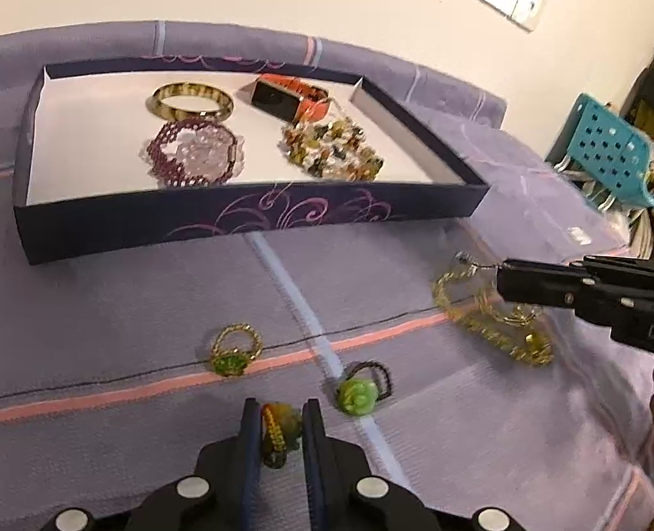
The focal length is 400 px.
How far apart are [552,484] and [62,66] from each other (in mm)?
407

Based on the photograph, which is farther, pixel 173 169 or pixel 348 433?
pixel 173 169

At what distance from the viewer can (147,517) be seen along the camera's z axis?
0.059 meters

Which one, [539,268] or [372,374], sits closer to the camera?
[372,374]

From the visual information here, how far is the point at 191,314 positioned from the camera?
15.0 centimetres

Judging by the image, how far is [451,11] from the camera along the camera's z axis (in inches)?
18.11

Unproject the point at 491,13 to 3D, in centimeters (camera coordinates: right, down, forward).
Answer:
(26.6, -39.6, 48.6)

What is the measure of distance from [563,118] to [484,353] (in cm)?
88.9

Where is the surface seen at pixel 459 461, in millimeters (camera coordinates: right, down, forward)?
(58, 79, 144)

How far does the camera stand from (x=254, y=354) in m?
0.145

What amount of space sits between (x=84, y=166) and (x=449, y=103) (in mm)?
531

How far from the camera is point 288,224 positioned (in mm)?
206

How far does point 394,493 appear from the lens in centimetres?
7.2

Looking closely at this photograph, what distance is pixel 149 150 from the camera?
20.5 centimetres

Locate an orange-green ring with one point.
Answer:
[276, 430]

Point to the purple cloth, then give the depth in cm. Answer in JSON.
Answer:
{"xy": [83, 315], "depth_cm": 13.1}

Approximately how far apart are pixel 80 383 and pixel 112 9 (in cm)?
34.7

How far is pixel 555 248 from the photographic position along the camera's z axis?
331 millimetres

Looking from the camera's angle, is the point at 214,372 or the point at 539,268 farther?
the point at 539,268
